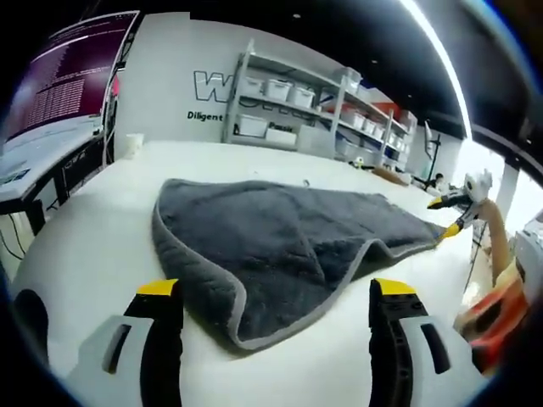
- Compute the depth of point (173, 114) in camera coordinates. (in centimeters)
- approx. 205.7 cm
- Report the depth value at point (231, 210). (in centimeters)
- approx. 28.4 cm
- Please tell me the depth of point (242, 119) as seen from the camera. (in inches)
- approx. 86.0 in
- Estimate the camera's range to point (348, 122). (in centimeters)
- approx. 283.6 cm
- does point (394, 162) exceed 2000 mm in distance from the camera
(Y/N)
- Y
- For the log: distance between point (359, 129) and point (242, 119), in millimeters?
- approx. 2047 mm
